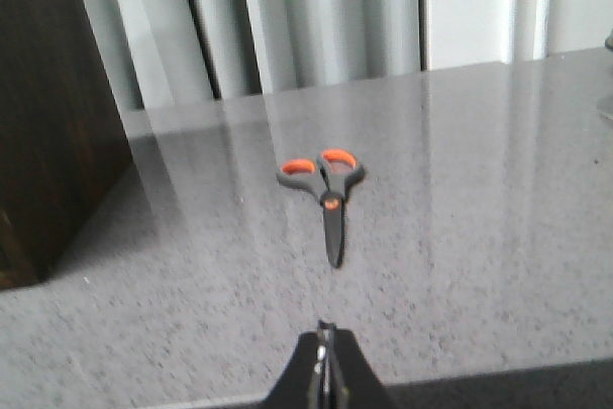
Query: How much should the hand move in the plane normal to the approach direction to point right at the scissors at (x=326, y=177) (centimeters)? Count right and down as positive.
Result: (0.4, 4.1)
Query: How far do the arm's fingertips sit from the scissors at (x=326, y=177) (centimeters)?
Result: 34.4
